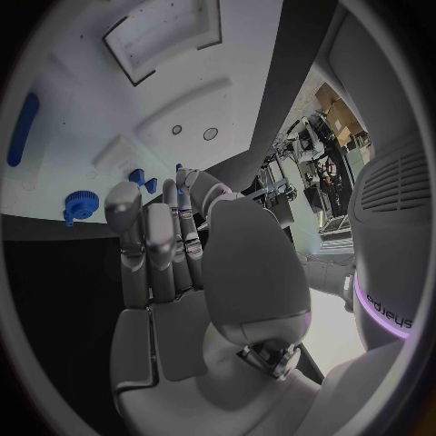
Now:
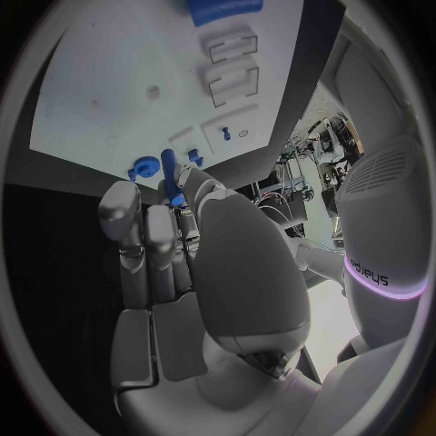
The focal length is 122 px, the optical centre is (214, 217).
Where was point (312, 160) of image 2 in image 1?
[293, 160]
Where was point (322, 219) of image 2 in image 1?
[306, 216]
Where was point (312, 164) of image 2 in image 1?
[292, 164]
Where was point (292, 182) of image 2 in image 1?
[276, 185]
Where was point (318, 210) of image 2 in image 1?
[302, 208]
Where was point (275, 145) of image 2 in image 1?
[258, 150]
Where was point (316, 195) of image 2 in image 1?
[299, 194]
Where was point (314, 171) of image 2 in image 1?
[295, 170]
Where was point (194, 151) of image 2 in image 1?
[137, 172]
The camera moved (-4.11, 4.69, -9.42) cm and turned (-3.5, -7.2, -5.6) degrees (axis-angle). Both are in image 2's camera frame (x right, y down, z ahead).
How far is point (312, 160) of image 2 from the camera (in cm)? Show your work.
In image 1: (293, 160)
Lens distortion: too large to triangulate
Estimated depth ≈ 232.4 cm
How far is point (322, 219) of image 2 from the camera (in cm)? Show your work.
In image 1: (306, 216)
Lens distortion: too large to triangulate
Estimated depth ≈ 254.2 cm
